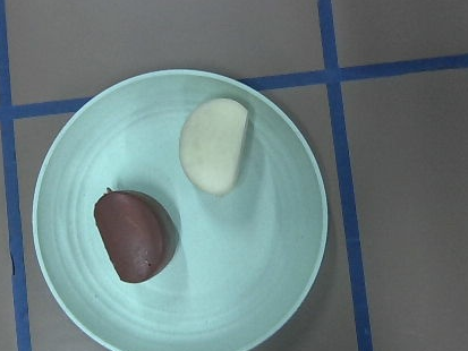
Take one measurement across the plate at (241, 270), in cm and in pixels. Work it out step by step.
Actual span ≈ 20.0 cm
Edge pixels: (33, 218), (326, 218)
Span in pixels = 326 - 33 = 293 px
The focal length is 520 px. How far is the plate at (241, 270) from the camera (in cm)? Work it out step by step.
Depth = focal length × actual span / span in pixels = 520 × 20.0 / 293 = 35.5 cm
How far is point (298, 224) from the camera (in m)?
0.364
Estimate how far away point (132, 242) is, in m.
0.336
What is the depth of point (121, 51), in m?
0.387
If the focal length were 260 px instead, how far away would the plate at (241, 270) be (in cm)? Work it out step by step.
Depth = focal length × actual span / span in pixels = 260 × 20.0 / 293 = 17.7 cm
